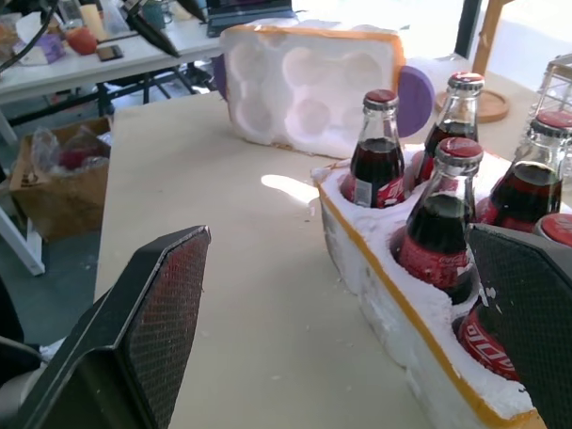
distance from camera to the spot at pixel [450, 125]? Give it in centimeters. 33.3 cm
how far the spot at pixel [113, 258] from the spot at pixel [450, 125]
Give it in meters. 0.399 m
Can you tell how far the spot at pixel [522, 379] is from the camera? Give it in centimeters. 7.7 cm
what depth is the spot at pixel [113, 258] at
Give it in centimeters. 44.9 cm
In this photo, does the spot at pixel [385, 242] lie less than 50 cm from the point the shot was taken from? yes
